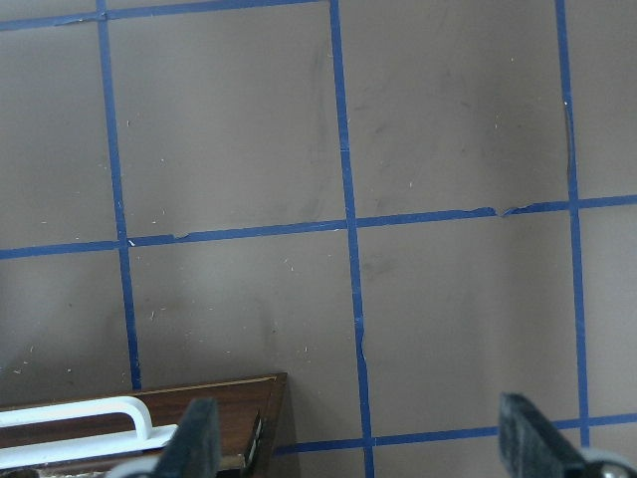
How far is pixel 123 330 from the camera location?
49.7 cm

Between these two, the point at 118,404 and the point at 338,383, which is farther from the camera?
the point at 338,383

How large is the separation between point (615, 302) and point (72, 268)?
58.7 cm

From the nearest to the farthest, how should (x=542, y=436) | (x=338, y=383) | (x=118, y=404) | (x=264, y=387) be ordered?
(x=542, y=436)
(x=118, y=404)
(x=264, y=387)
(x=338, y=383)

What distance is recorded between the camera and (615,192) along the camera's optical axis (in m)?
0.49

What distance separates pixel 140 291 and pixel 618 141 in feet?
1.75

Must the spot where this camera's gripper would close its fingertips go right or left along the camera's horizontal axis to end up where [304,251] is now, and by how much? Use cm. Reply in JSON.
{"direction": "left", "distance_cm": 2.9}

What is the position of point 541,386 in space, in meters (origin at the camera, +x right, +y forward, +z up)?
(0.243, 0.504, -0.160)

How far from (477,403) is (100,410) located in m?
0.38

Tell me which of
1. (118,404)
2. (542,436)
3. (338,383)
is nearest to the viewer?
(542,436)

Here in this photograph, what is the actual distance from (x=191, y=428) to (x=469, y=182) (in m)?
0.43

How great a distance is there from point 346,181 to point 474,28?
20.8 centimetres

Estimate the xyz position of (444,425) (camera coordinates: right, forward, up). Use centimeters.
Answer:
(13.7, 50.6, -20.3)

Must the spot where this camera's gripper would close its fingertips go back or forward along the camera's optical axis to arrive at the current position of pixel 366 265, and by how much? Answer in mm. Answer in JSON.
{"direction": "forward", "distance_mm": 335}

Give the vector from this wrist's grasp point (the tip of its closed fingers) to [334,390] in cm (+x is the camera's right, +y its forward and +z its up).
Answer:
(0.4, 34.2, -10.6)

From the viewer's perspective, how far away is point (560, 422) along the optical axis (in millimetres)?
506

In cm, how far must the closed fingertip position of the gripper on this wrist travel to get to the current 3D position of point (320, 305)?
33.7

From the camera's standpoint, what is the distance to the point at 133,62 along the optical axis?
1.582ft

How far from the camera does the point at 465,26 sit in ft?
1.58

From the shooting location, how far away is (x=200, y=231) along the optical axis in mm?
492

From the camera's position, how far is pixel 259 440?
1.142ft

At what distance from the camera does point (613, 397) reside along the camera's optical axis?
0.51 meters

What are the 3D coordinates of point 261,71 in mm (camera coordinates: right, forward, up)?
(-61, 483, 177)

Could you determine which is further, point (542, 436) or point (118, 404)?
point (118, 404)

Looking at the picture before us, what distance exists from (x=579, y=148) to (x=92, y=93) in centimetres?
51.9

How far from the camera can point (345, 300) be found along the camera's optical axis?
19.58 inches

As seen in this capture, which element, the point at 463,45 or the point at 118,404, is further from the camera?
the point at 463,45
